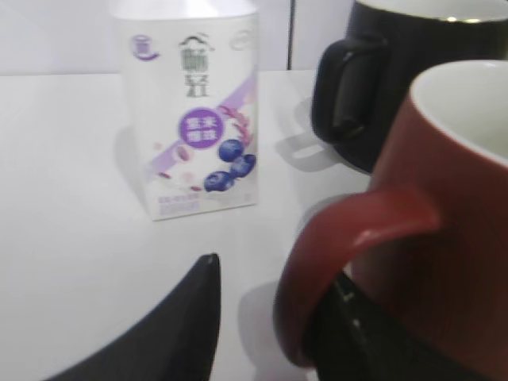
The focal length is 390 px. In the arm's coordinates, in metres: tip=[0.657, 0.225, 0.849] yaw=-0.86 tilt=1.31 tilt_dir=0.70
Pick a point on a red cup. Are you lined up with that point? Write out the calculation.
Red cup: pixel (452, 205)
Spot straight below the gripper: (258, 343)
Gap right in the picture ~ 0.044 m
Gap up in the picture ~ -0.002 m
Picture right, in the arm's axes = (cos(yaw), sin(yaw)) = (cos(-0.86), sin(-0.86)) = (0.652, -0.758)
Picture up, in the arm's axes = (-sin(yaw), cos(yaw)) = (0.758, 0.652)
Move = gap right * picture right + gap up * picture up = 0.044 * (0.652, -0.758) + (-0.002) * (0.758, 0.652) = (0.027, -0.035) m
New position = tip + move = (0.657, 0.225) + (0.027, -0.035) = (0.684, 0.190) m
Length of the move = sqrt(0.027**2 + (-0.035)**2) = 0.044 m
Lined up (within 0.02 m)? 0.044 >= 0.02, so no
